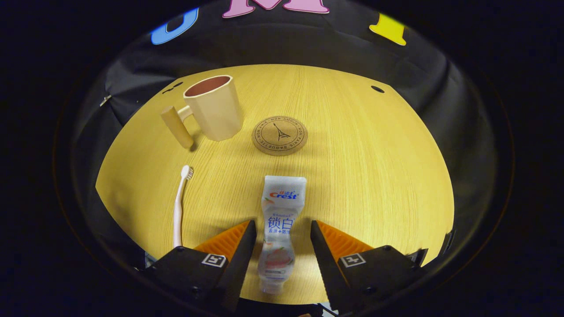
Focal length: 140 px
Question: The spot at (394, 149) vs the spot at (388, 178): how much deeper into the scene is the first? [meters]
Answer: 0.031

Question: Give me the range from the camera to the spot at (334, 123). [meters]
Answer: 0.240

Question: Report the depth value at the spot at (239, 265). [meters]
Answer: 0.073

Question: So how far is the spot at (394, 149) from the spot at (239, 265)? [meters]
Answer: 0.299

Question: For this photo, is the spot at (323, 127) or the spot at (372, 177) closer to the camera?
Answer: spot at (372, 177)

Question: is the spot at (256, 225) closer than 0.3 m to the camera
Answer: yes

Question: What's the straight distance from the spot at (334, 123) over to the spot at (388, 178)? [meters]
Answer: 0.146

